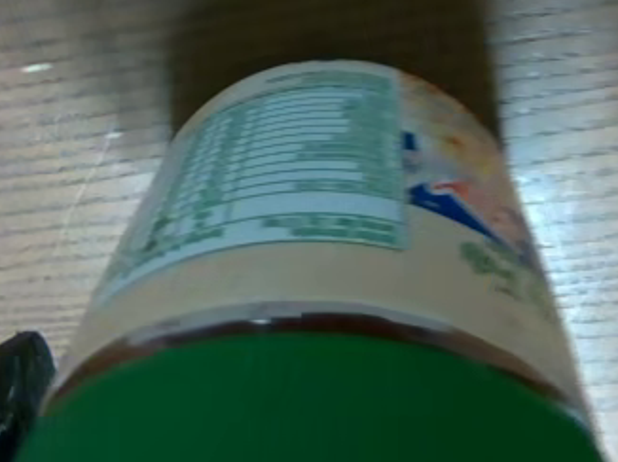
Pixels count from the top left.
> On the wrist camera, does the arm need to shift up or down to be pointed dead at the pale printed label near 323,283? Tell me briefly.
Up, in the image.
> How far is the pale printed label near 323,283 from where the picture was taken? Tell me briefly.
6.1 centimetres from the camera.
> How much lateral travel brings the tool tip in line with the pale printed label near 323,283? Tell me briefly.
For the pale printed label near 323,283: 0.3 centimetres left.
